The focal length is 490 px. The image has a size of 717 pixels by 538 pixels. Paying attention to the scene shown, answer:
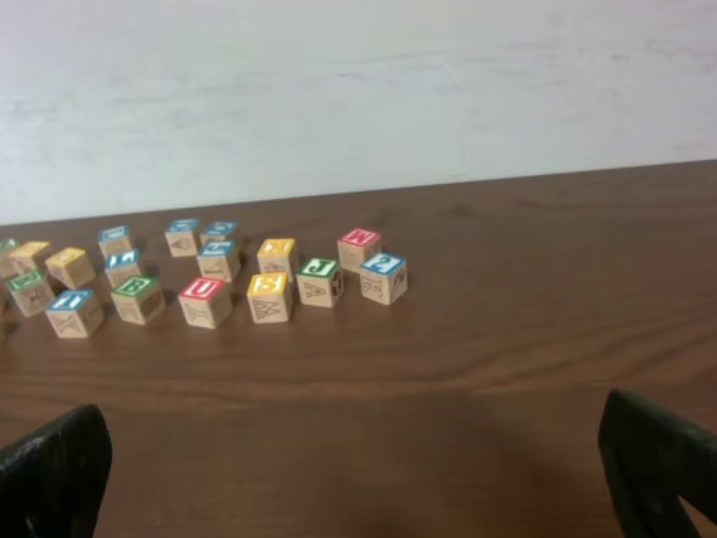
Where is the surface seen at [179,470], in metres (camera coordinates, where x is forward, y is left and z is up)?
(0.287, 0.108, -0.121)

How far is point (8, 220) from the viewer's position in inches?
25.18

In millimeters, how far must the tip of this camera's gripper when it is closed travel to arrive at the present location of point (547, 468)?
217

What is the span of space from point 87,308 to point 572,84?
0.56m

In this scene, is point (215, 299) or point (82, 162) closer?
point (215, 299)

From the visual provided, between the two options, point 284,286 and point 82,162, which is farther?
point 82,162

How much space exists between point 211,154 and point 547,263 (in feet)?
1.34

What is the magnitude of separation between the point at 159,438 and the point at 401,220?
0.33 metres

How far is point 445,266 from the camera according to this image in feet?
1.49

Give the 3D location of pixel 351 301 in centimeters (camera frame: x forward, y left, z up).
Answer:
(41.9, 0.6, -2.8)

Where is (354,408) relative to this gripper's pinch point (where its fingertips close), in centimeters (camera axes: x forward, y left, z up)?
(22.2, -0.1, -5.7)

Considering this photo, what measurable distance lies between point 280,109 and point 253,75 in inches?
1.88

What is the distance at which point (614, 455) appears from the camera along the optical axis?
9.2 cm

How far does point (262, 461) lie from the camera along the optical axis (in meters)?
0.29

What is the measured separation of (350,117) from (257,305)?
285 millimetres

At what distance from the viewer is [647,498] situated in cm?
8.4

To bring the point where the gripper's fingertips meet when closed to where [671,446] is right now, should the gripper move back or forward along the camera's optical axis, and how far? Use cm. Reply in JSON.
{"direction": "back", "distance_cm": 2.0}

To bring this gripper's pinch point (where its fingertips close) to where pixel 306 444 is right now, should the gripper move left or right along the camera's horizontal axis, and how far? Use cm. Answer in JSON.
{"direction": "left", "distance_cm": 2.8}

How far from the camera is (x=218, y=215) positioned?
600mm

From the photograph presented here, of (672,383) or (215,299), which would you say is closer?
(672,383)

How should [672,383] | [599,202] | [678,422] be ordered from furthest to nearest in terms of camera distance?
[599,202] → [672,383] → [678,422]

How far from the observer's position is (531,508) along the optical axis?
25.0cm

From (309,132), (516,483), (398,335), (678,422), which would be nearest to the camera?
(678,422)

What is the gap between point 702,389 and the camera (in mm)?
305

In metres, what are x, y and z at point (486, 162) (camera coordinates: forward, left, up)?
(0.604, -0.157, 0.132)

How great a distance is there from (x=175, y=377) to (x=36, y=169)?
42.5 cm

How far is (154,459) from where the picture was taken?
0.969 feet
